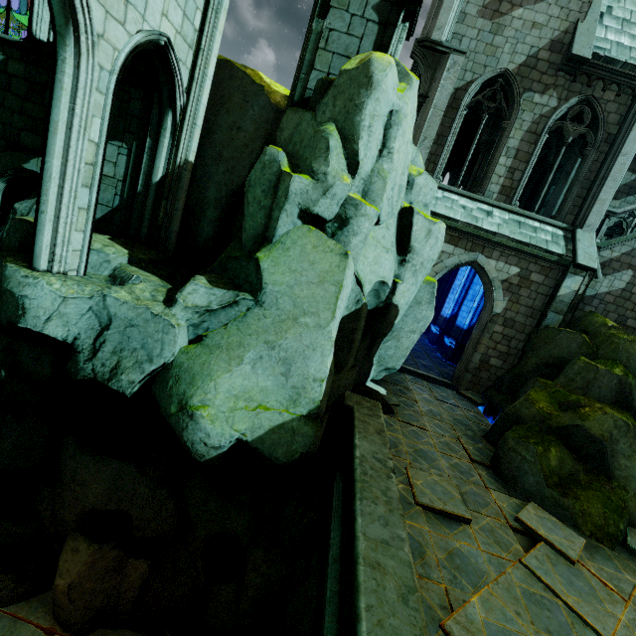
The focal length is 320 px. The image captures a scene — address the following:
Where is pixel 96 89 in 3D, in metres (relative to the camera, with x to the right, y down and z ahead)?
(-3.91, -4.04, 5.63)

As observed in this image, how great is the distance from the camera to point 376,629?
3004 mm

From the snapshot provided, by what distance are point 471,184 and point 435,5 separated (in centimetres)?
686

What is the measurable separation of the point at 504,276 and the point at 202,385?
11806mm

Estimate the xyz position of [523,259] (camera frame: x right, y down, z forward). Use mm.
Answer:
(7880, -2232, 12211)

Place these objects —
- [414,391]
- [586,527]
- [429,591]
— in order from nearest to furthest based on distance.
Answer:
[429,591] < [586,527] < [414,391]

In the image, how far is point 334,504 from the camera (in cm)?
558

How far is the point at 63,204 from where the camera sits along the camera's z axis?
5.73 meters

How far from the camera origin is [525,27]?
1137cm

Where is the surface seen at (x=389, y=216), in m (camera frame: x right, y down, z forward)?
(1.79, -2.57, 8.02)

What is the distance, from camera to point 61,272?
242 inches

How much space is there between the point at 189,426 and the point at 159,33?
7.77m

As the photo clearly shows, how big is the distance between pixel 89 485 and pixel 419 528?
772cm

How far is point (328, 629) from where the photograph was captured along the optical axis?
3.69 m

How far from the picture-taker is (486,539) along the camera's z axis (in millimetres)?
5668

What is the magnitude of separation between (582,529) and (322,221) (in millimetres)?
8350

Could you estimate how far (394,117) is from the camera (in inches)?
266

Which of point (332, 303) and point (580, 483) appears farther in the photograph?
point (580, 483)

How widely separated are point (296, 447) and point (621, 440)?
311 inches

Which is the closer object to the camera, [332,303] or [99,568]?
[332,303]

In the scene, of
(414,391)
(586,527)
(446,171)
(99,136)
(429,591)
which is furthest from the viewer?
(446,171)

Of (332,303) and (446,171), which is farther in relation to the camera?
(446,171)

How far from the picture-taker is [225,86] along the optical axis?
9.02 m
